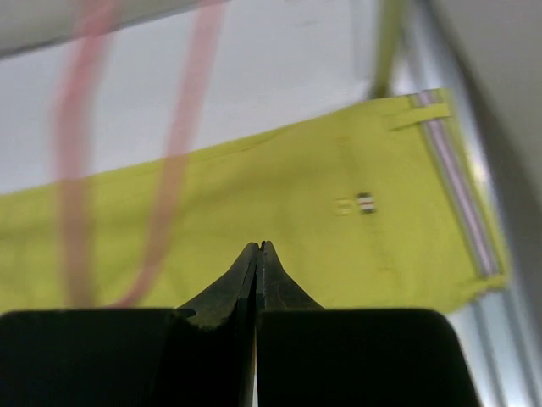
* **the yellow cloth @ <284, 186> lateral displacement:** Right by 1.9 cm
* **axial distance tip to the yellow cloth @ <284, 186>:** 16.9 cm
